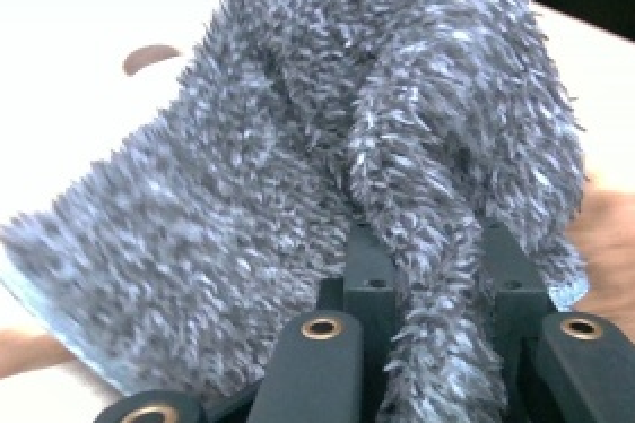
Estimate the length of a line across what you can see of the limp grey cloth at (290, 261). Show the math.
True size ~ 16.8 cm
Opposite edges: (5, 261), (579, 261)
Apparent size = 579 - 5 = 574 px
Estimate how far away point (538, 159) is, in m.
0.119
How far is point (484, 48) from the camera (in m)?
0.110
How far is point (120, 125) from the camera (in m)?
0.306
